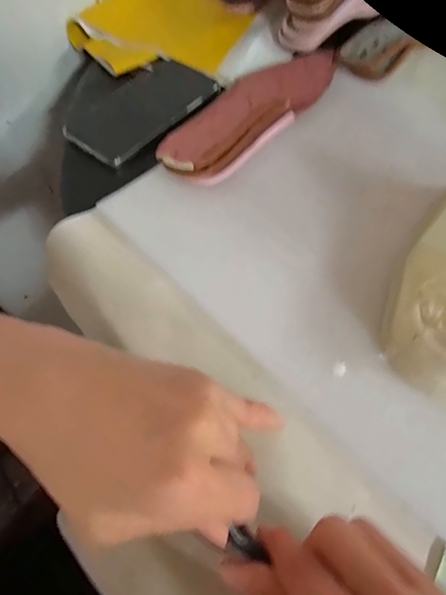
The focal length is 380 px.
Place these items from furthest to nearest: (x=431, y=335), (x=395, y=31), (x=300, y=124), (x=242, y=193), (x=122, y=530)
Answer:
(x=395, y=31) > (x=300, y=124) > (x=242, y=193) > (x=431, y=335) > (x=122, y=530)

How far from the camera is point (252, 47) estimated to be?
0.46 m

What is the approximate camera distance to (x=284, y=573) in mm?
158

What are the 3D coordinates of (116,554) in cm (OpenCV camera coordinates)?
(-9.0, 21.7, 31.7)

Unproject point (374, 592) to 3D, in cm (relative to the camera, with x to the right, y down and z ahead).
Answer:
(5.6, 10.9, 13.9)

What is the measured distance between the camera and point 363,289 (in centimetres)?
30.2

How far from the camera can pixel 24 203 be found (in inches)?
22.33

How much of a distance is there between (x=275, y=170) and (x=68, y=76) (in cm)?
35.7

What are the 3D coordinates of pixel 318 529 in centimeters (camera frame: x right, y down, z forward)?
(4.2, 10.1, 16.4)

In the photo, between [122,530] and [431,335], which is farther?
[431,335]

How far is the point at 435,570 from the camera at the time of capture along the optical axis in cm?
21.7

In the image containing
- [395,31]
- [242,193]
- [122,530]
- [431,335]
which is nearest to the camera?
[122,530]

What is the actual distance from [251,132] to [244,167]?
45 mm

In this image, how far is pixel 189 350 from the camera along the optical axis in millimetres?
274

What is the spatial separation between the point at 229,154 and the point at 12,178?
0.36m

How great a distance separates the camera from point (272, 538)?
0.17 m

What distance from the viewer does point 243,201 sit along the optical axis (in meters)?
0.34

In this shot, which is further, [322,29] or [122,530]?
[322,29]

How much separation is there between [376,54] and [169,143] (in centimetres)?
27.7

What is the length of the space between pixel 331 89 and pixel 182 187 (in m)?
0.22

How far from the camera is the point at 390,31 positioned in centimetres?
44.5

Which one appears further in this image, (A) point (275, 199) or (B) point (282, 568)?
(A) point (275, 199)

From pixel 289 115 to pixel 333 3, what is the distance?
165 mm
